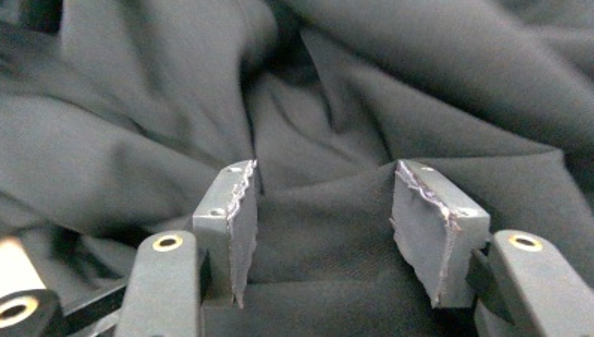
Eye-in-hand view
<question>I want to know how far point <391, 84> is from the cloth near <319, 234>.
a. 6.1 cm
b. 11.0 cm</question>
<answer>a</answer>
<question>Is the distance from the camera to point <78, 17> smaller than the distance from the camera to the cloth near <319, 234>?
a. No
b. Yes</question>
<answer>a</answer>
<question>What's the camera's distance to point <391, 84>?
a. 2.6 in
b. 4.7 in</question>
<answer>b</answer>
